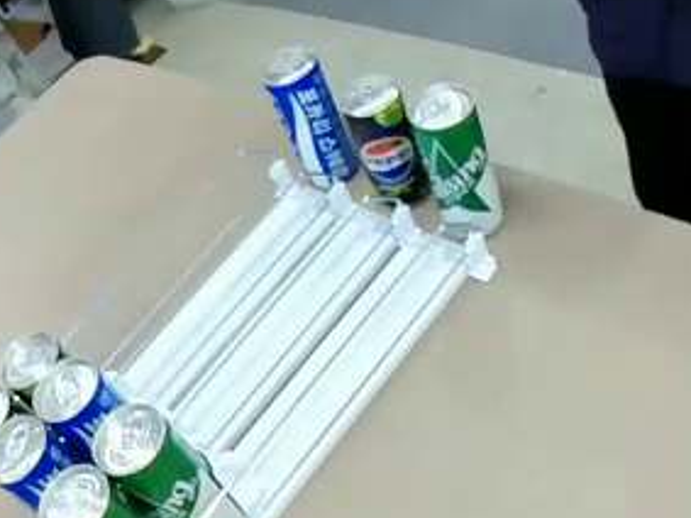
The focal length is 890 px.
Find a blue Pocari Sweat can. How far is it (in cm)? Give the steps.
Location: (74, 399)
Edges: (55, 429), (105, 382)
Apparent span = √((105 - 55)² + (429 - 382)²) = 69 px
Actual span ≈ 4.6 cm
Depth = focal length · actual span / apparent span = 890 · 4.6 / 69 = 59.3 cm
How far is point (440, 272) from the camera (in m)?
0.72
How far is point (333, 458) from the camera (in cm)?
65.7
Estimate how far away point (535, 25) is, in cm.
236.3
